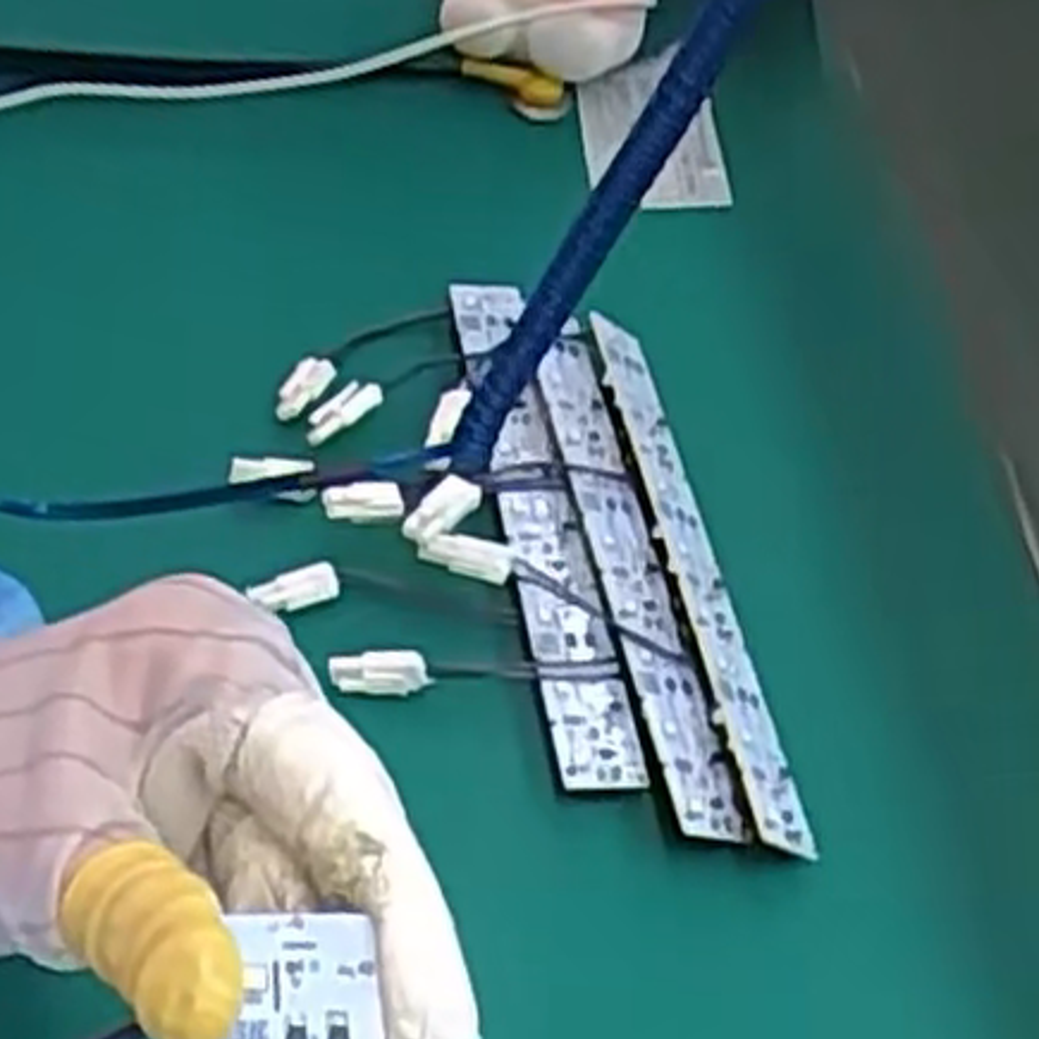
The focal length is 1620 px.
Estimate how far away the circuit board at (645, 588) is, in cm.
47.7
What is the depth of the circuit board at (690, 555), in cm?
47.8
